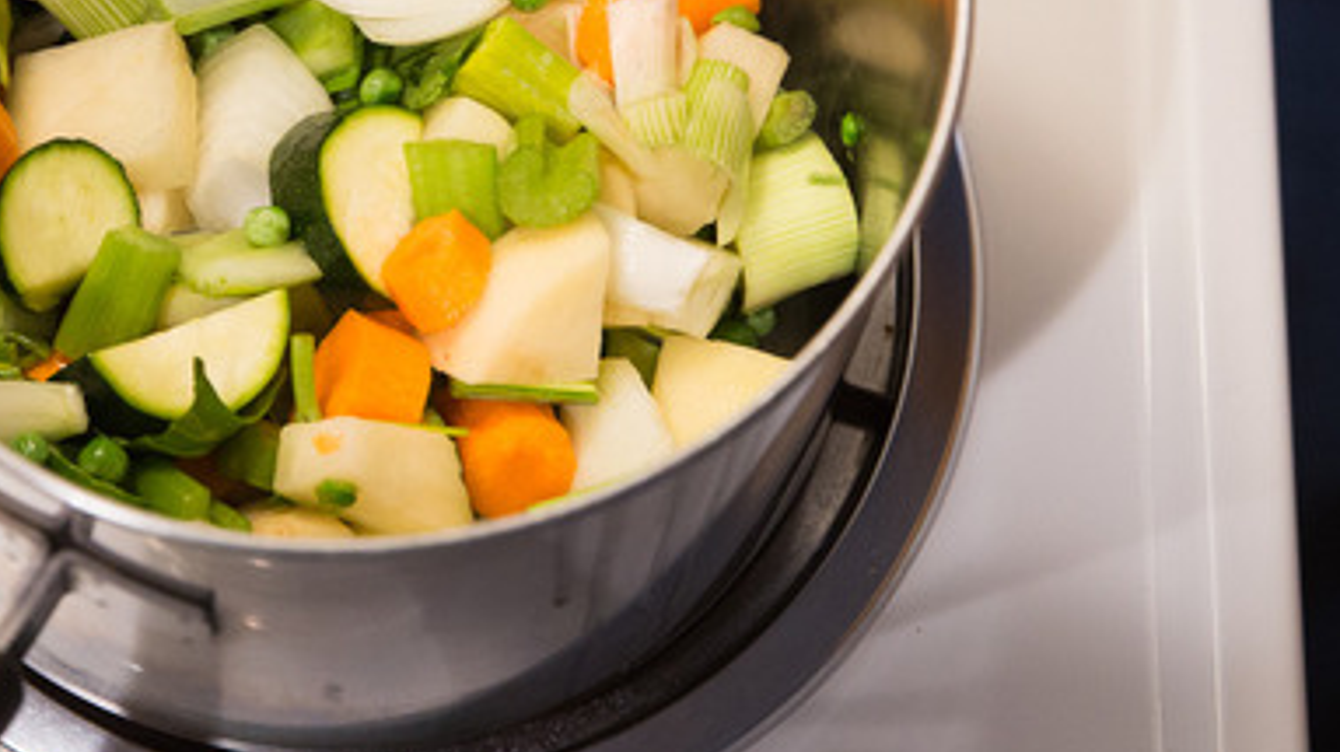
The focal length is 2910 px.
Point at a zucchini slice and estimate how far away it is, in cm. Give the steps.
Location: (208, 351)
Opposite edges: (106, 382), (288, 330)
Size in the image = √((288 − 106)² + (382 − 330)²) = 189 px
Real size ≈ 3.5 cm
Distance from the camera = focal length × real size / size in the image = 2910 × 3.5 / 189 = 53.9 cm
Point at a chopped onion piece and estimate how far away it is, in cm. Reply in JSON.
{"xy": [411, 1], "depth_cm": 57.9}
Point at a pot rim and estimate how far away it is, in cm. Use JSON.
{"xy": [484, 529], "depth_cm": 43.0}
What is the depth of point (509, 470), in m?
0.54
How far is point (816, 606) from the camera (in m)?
0.55
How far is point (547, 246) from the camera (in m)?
0.54
